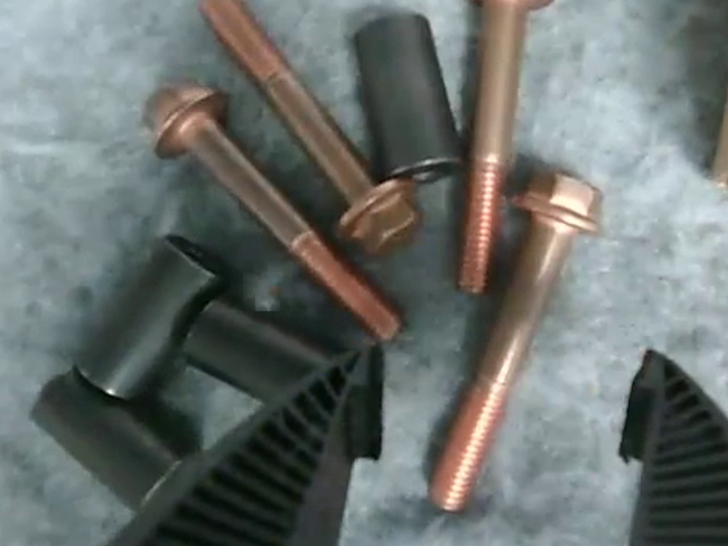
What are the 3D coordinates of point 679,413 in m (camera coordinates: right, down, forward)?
(0.047, 0.021, 0.103)

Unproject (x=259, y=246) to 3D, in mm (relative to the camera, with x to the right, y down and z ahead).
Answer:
(-24, -6, 162)

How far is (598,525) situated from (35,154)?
15.3 cm

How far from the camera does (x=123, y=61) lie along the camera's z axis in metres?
0.171

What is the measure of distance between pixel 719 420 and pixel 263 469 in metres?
0.065

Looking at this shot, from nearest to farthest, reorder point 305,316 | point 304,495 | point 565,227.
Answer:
point 304,495, point 565,227, point 305,316

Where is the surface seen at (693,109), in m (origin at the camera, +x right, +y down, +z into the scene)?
(0.070, -0.035, 0.142)

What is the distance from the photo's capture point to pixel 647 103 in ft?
0.474

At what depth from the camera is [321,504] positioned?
102mm

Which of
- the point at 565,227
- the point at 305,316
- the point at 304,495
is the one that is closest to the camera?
the point at 304,495

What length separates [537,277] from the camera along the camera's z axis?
0.464ft

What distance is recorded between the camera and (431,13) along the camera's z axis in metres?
0.156

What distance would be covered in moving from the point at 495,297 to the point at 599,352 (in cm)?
2.5

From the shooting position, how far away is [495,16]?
14.3 centimetres

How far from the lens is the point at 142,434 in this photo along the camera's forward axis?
155 mm

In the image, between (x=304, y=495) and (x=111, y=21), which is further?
(x=111, y=21)

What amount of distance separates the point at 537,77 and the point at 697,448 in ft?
0.287

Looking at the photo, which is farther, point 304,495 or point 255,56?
point 255,56

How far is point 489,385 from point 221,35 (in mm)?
98

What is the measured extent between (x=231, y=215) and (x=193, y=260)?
0.016m

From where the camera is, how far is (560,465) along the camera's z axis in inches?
5.75

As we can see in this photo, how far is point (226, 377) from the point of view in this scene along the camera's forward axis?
0.150 metres

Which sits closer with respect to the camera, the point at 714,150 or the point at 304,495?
the point at 304,495
